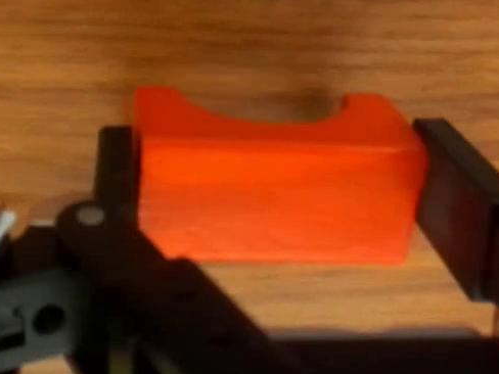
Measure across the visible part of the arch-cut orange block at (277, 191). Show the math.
Physical size ≈ 2.9 cm
Edges: (275, 262), (280, 125)
Size in pixels = sqrt((280 - 275)^2 + (262 - 125)^2) = 137 px
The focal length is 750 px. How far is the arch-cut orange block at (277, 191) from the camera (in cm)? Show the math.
Distance from the camera = focal length * physical size / size in pixels = 750 * 2.9 / 137 = 15.9 cm
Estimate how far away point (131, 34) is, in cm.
18.2
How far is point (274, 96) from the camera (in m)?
0.190
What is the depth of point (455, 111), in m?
0.194
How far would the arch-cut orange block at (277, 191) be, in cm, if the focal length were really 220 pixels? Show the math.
Distance from the camera = focal length * physical size / size in pixels = 220 * 2.9 / 137 = 4.7 cm
